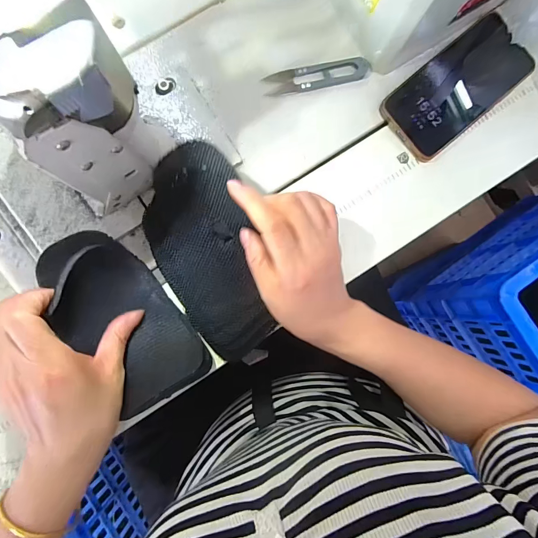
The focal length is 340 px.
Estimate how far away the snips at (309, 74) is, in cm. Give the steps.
Opposite edges: (264, 83), (370, 65)
Physical size ~ 10.6 cm
Size in pixels = sqrt((370 - 264)**2 + (83 - 65)**2) = 108 px
Depth = focal length * physical size / size in pixels = 340 * 10.6 / 108 = 33.4 cm
